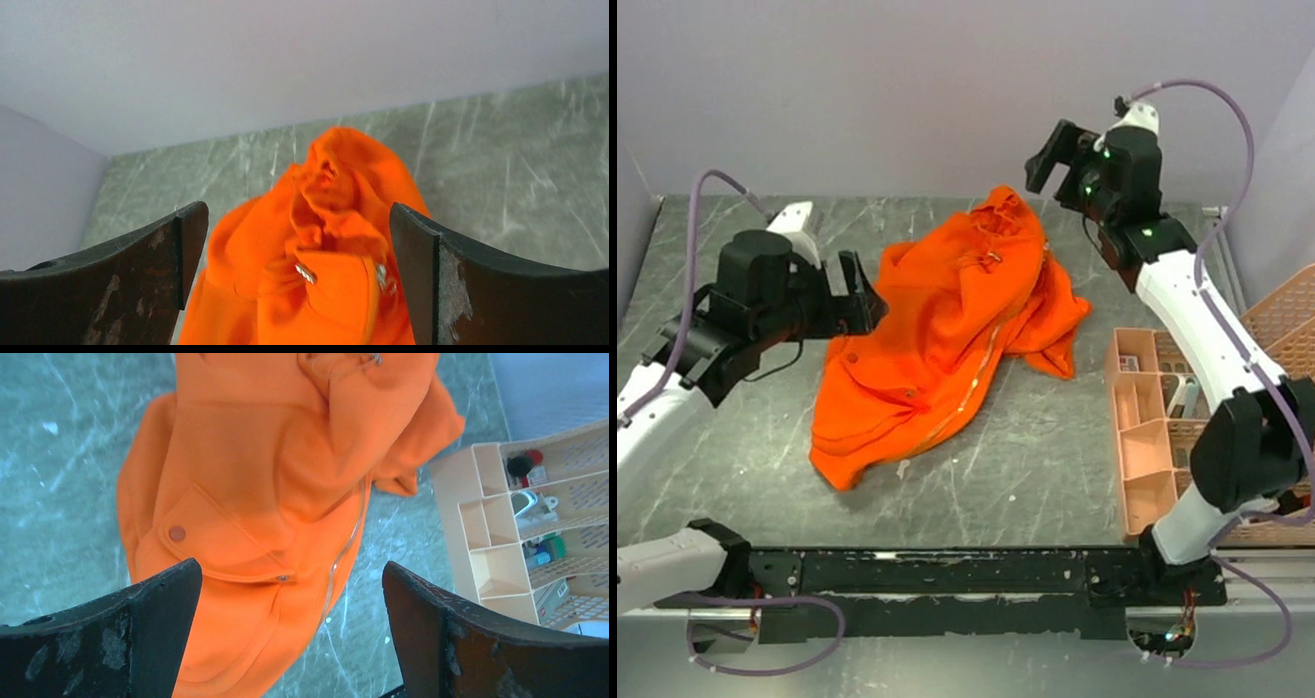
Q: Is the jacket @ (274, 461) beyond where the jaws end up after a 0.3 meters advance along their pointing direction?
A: nope
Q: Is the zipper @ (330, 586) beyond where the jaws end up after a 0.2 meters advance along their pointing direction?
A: nope
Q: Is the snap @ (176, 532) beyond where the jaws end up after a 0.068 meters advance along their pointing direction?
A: yep
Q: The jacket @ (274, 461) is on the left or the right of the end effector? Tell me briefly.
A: My answer: left.
